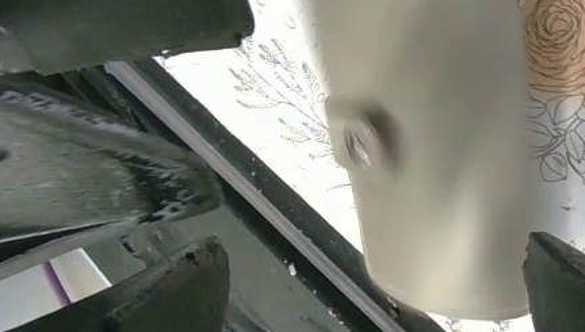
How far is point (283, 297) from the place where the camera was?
272mm

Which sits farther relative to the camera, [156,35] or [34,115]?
[156,35]

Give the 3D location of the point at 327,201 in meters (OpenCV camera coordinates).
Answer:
(0.015, 0.014, 0.238)

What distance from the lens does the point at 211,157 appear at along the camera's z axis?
0.29m

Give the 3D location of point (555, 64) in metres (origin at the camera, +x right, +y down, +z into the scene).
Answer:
(0.076, -0.030, 0.161)

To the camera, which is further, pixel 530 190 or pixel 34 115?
pixel 530 190

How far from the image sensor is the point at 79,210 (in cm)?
11.4

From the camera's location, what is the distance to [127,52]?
0.16m

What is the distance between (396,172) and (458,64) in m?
0.04

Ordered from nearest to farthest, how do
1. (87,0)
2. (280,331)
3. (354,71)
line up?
(87,0) → (354,71) → (280,331)

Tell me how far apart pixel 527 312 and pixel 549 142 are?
5.2 centimetres

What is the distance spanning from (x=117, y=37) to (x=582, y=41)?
0.12 metres

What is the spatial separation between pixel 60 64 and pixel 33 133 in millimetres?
68

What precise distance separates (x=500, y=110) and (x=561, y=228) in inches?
1.75

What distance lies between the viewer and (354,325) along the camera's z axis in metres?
0.25

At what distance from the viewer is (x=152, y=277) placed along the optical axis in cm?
11.6

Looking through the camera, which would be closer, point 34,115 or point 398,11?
point 34,115

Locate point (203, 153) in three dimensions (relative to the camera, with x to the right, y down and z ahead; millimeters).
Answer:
(-41, -6, 292)

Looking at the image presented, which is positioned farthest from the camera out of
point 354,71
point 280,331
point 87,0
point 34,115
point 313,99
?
point 280,331

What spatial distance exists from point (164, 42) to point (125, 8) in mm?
12

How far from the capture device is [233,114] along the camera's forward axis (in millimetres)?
266

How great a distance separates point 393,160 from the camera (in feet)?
0.56

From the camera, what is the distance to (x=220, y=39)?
155 mm
